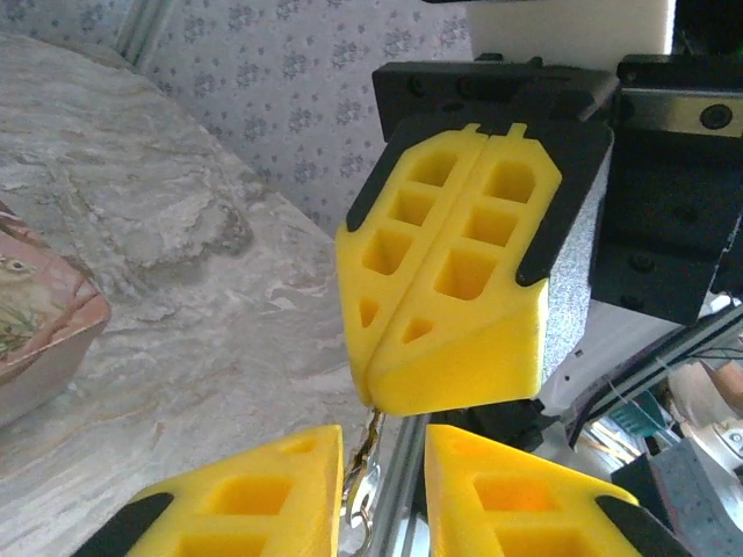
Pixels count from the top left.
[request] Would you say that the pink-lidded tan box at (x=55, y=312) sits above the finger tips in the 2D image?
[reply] Yes.
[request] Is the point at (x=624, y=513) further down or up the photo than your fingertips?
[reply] The point at (x=624, y=513) is further down in the photo.
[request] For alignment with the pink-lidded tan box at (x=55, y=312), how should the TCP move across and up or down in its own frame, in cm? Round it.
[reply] You'd move 20 centimeters to the left and 6 centimeters down.
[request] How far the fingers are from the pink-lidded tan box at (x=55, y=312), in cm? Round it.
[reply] It measures 26 centimeters.
